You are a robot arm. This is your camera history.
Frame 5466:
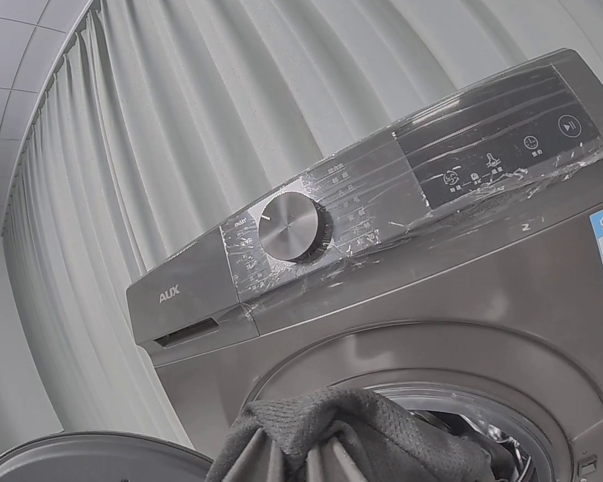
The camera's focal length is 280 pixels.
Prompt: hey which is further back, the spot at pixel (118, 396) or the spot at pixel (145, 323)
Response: The spot at pixel (118, 396)

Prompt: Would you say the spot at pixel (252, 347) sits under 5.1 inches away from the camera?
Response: No

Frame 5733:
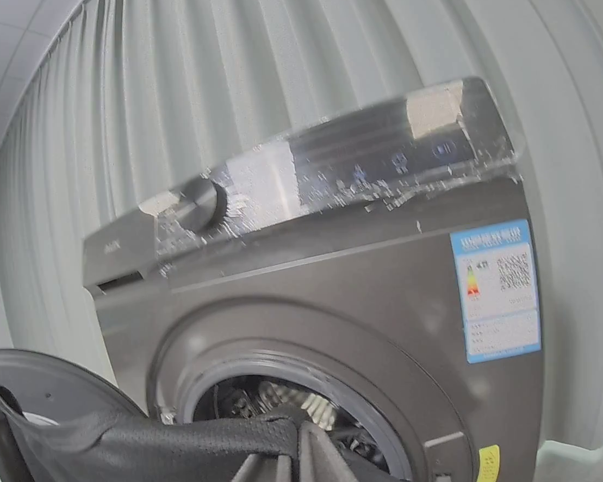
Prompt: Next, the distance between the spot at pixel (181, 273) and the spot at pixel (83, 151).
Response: 60.0 inches

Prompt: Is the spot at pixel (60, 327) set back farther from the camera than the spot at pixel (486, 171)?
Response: Yes

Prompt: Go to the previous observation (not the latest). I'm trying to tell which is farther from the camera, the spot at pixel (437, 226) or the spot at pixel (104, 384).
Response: The spot at pixel (104, 384)

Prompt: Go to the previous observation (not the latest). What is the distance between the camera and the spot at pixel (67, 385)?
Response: 76.3 inches

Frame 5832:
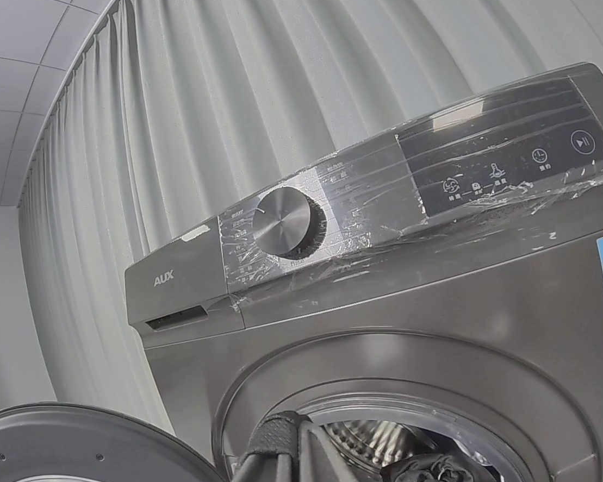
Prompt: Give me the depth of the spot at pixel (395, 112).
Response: 28.5 inches

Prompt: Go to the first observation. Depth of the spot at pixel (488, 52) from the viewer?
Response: 21.9 inches

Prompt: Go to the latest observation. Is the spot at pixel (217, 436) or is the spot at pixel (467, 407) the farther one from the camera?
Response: The spot at pixel (217, 436)

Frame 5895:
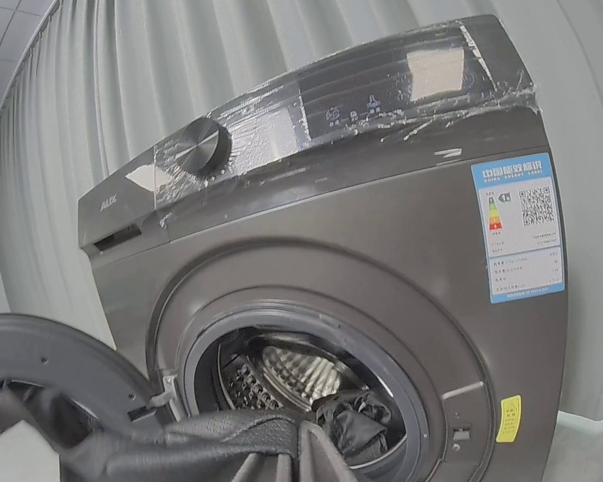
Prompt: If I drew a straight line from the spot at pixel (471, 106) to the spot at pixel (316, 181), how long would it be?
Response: 5.4 inches

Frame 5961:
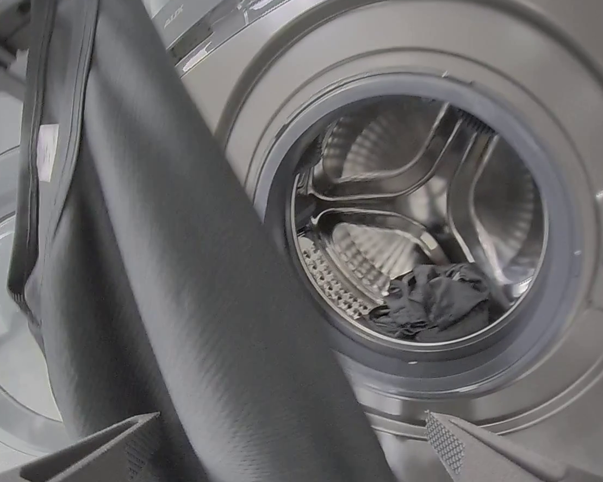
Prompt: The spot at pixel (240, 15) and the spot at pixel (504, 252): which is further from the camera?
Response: The spot at pixel (504, 252)

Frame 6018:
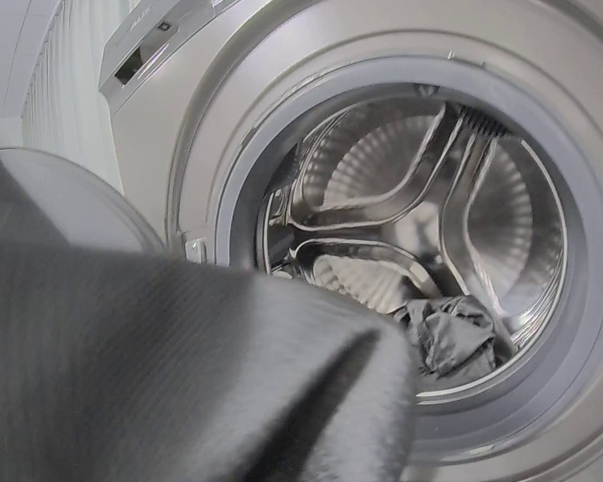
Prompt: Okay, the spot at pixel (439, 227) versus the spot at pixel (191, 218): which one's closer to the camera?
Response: The spot at pixel (191, 218)

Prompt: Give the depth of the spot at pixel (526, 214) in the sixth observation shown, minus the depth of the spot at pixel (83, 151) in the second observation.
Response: -35.7 inches

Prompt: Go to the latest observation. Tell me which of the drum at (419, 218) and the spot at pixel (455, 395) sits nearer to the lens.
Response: The spot at pixel (455, 395)

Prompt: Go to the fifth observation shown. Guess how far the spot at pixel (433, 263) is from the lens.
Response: 19.8 inches

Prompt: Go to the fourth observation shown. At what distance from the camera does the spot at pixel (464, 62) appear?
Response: 7.4 inches

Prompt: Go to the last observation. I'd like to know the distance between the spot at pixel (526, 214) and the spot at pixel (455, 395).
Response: 12.0 inches

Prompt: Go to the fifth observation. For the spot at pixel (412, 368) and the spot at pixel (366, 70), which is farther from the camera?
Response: The spot at pixel (412, 368)

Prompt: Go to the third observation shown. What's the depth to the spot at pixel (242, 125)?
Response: 36.7 inches

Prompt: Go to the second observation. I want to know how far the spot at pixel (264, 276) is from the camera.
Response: 10.9 inches

